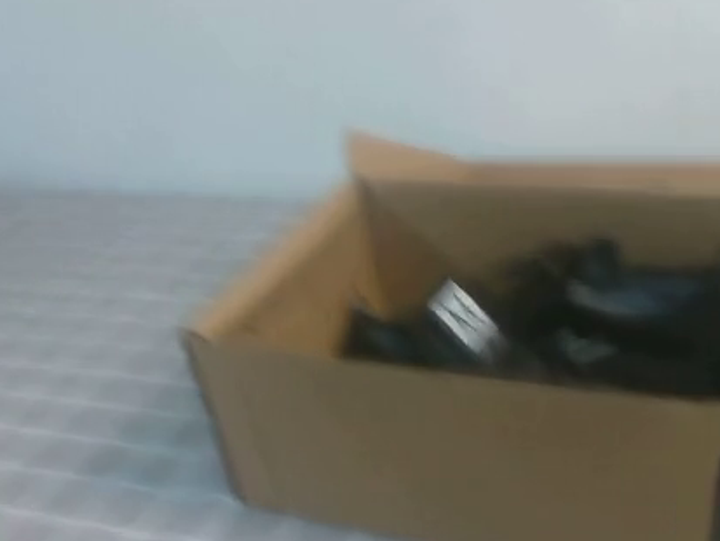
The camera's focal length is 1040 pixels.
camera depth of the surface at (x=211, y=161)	1.067 metres.
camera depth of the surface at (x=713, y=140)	0.844 metres.
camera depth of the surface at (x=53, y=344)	0.863 metres.
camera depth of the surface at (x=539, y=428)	0.492 metres.
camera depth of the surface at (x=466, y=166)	0.716 metres.
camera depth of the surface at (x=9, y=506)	0.680 metres.
